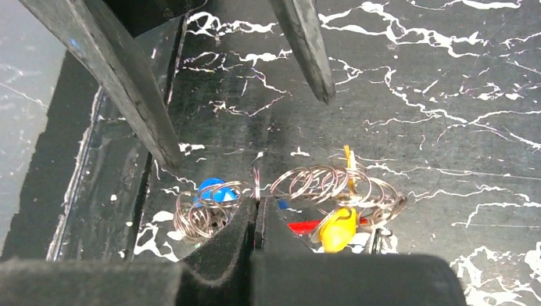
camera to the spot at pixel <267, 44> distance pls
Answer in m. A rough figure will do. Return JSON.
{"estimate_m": 0.33}
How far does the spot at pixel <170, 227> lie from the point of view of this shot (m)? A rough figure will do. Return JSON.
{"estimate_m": 0.29}
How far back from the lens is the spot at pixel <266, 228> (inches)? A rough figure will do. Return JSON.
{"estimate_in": 4}
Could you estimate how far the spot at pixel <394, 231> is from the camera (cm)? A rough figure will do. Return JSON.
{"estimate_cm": 26}
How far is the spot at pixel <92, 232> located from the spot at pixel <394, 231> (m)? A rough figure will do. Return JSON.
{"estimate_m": 0.26}
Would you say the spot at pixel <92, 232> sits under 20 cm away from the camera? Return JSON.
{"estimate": false}
